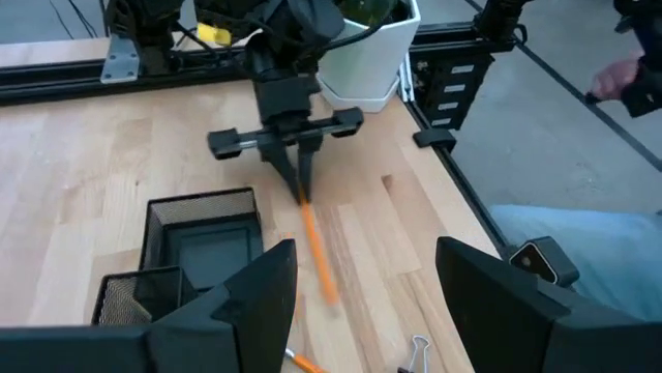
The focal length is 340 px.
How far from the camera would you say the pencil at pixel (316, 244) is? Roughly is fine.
36cm
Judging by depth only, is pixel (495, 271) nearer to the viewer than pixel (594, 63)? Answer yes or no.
Yes
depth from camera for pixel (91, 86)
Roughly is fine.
48cm
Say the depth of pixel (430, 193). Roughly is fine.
42cm
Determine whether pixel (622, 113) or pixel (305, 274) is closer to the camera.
Pixel (305, 274)
